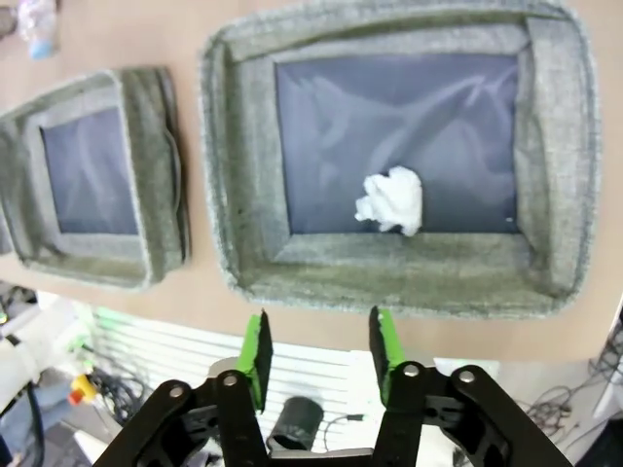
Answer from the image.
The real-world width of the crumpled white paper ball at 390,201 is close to 5.0 centimetres.
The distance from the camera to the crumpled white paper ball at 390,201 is 28.0 centimetres.
